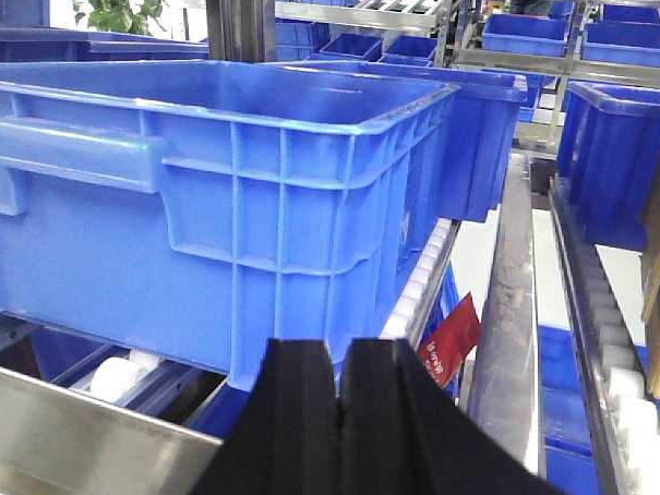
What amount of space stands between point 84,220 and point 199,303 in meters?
0.086

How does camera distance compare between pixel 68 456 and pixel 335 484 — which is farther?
pixel 68 456

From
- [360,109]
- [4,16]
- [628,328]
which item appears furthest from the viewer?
[4,16]

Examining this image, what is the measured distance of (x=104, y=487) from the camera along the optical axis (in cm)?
27.2

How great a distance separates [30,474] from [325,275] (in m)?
0.185

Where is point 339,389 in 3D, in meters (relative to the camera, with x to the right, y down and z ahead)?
(0.002, 0.026, 0.098)

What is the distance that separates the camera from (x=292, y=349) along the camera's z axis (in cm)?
10.8

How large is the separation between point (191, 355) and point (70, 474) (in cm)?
9.0

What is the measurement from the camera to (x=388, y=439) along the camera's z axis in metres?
0.085

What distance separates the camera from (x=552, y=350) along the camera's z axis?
1242 millimetres

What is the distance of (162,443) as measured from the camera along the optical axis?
26.8 centimetres

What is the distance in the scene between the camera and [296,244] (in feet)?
0.942

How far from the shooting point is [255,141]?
0.268 metres

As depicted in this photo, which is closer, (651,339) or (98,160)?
(98,160)

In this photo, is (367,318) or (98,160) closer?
(98,160)

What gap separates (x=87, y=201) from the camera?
0.318 m

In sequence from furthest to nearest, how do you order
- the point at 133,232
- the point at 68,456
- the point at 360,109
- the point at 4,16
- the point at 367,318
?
the point at 4,16 > the point at 360,109 > the point at 367,318 > the point at 133,232 > the point at 68,456

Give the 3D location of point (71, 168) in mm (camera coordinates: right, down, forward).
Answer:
(-140, -43, 293)

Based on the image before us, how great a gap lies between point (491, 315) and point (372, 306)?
10.9 centimetres

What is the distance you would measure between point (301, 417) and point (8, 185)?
0.313m

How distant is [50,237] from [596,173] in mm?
591

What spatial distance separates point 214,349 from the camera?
0.331 meters

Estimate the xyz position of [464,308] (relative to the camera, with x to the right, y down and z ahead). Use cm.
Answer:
(23.8, 10.7, 94.1)
